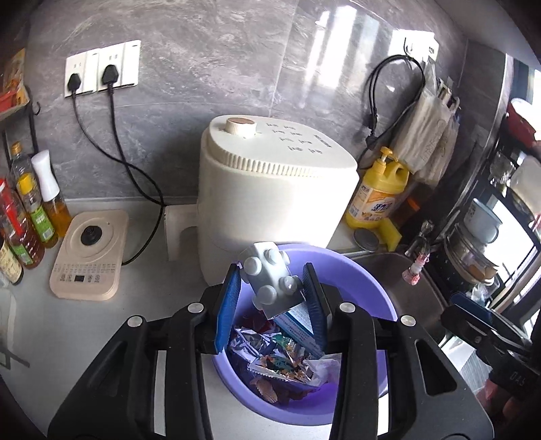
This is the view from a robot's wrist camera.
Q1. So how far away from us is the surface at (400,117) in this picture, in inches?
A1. Approx. 16.4 in

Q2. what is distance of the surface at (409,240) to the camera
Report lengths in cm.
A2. Approx. 53.5 cm

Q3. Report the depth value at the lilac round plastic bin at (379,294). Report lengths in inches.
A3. Approx. 8.0 in

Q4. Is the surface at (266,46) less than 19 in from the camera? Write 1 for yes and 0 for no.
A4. 1

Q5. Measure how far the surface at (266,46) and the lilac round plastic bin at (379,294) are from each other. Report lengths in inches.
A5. Approx. 16.3 in

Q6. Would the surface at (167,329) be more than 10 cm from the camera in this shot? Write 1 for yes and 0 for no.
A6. 0

